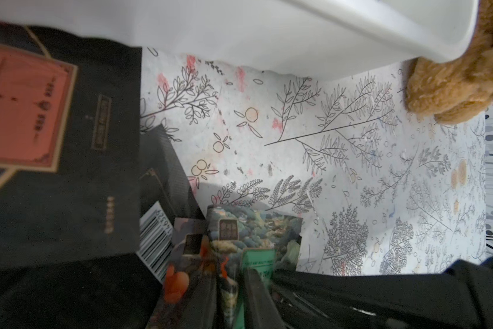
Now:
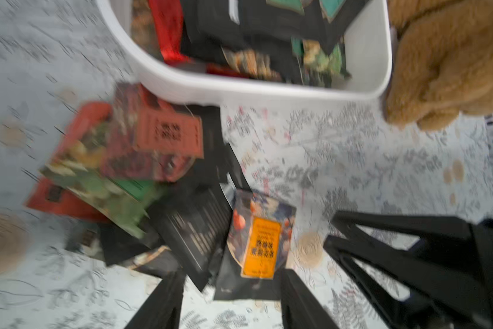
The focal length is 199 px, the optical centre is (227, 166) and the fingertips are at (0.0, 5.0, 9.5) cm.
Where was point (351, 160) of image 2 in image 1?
[364, 164]
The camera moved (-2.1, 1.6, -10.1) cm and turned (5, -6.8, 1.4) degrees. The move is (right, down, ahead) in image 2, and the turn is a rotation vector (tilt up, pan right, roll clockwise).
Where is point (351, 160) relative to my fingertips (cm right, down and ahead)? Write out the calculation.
Match in image 1: (364, 164)
Lens distortion: small
Corrected for the turn = (364, 164) rotated by (-5, 6.8, -1.4) degrees = (403, 178)
Disparity in x = 403 - 351 = 52 px
Pixels from centre = 403 - 227 = 176 px
Depth = (focal length · move right - pixels from centre · move ahead) / disparity = (199 · (-2.1) - 176 · (-10.1)) / 52 = (-417.9 - (-1777.6)) / 52 = 1359.7 / 52 = 26.1 cm
Right of the camera = (x - centre x) · depth / focal length = (351 - 227) · 26.1 / 199 = 16.3 cm
Down from the camera = (y - centre y) · depth / focal length = (160 - 166) · 26.1 / 199 = -0.8 cm
From the fingertips = (right, down, depth) - fingertips = (16.3, -0.8, 26.1) - (0.0, 5.0, 9.5) = (16.3, -5.8, 16.6) cm
Between the fingers? no
